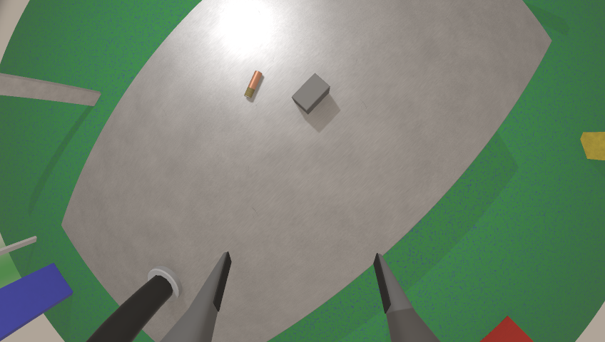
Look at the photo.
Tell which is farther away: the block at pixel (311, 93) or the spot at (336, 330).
The spot at (336, 330).
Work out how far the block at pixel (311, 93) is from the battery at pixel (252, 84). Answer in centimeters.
approx 11.3 centimeters
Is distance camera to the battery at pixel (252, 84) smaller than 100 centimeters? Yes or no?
yes
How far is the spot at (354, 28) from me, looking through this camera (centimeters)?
I'd estimate 40.5 centimeters.
